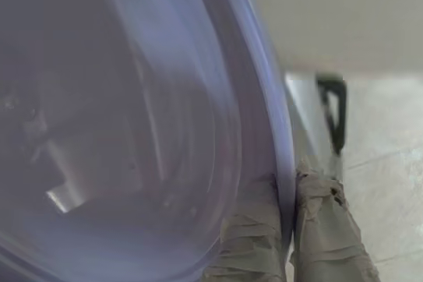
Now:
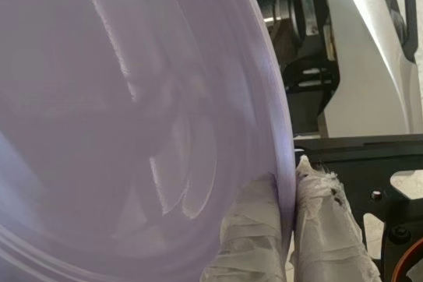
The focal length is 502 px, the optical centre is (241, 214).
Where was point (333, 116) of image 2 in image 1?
hidden
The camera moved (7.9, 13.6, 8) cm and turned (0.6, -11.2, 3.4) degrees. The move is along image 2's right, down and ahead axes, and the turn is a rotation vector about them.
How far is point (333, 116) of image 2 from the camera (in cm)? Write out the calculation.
Match in image 1: hidden, so can't triangulate
Depth by eye ≈ 91.7 cm
